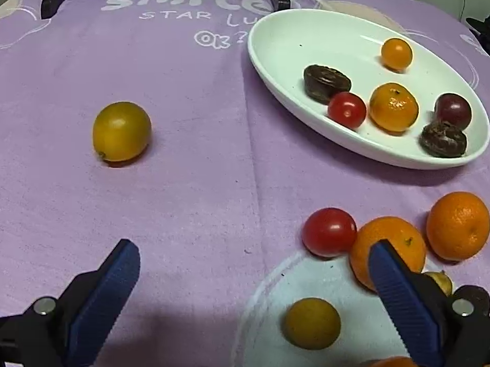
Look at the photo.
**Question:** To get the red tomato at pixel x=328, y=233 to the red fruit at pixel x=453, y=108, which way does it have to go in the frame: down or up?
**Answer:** up

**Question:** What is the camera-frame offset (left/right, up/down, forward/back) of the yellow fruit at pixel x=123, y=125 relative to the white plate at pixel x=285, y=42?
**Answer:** left by 114 mm, then down by 102 mm, then back by 139 mm

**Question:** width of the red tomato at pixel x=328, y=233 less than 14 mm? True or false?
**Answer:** false

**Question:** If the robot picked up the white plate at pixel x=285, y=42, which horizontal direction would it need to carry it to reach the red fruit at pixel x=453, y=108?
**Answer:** right

